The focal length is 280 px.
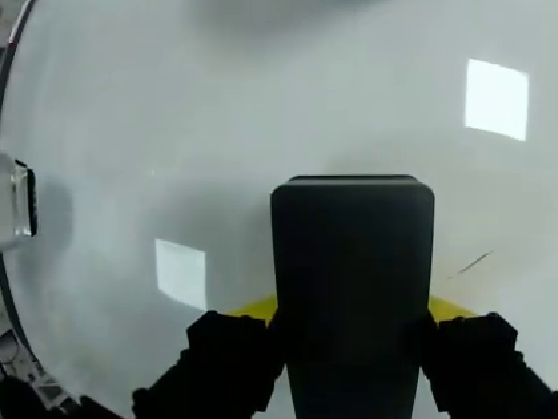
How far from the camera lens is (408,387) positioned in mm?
85

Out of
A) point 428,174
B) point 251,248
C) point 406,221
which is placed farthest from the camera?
point 251,248

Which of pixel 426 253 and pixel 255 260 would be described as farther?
pixel 255 260

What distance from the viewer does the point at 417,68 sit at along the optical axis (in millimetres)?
97

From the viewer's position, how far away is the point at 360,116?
0.350 ft

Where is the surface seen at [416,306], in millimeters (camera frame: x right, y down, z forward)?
(44, 34, 82)

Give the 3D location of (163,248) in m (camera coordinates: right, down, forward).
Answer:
(-0.064, 0.021, 0.144)

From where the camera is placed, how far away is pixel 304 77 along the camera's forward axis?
111 mm

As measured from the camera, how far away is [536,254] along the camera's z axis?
8.9cm

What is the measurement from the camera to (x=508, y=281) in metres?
0.095

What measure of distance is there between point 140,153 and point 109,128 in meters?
0.036

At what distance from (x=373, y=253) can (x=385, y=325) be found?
27 mm

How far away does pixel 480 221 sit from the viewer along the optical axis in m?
0.097

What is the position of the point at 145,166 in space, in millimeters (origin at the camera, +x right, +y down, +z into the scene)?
(-74, -21, 141)

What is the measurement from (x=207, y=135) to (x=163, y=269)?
76 millimetres

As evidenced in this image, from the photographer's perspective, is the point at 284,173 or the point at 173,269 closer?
the point at 284,173

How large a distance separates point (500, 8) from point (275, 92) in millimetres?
122

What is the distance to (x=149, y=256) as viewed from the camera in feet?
0.484

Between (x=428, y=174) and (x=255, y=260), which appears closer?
(x=428, y=174)

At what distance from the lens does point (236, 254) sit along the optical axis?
13.0 centimetres

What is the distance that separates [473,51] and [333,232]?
0.102 metres

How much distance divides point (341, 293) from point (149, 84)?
0.469 ft

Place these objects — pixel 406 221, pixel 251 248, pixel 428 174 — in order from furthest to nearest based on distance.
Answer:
1. pixel 251 248
2. pixel 428 174
3. pixel 406 221
